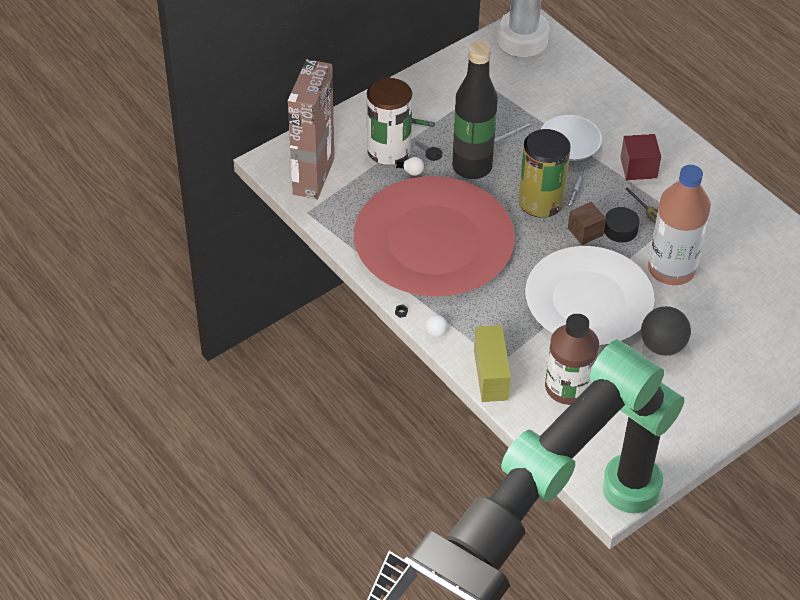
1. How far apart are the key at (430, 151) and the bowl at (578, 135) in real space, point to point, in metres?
0.23 metres
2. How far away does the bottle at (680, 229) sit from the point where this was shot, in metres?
Estimated at 2.29 metres.
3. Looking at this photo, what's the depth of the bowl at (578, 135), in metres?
The camera is 2.56 metres from the bowl at (578, 135).
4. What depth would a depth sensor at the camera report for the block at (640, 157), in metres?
That's 2.47 metres.
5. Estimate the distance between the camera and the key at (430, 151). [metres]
It's 2.53 metres away.
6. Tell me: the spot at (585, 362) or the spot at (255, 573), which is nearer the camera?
Should be the spot at (585, 362).
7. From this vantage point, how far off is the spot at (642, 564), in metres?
Depth: 2.81 metres.
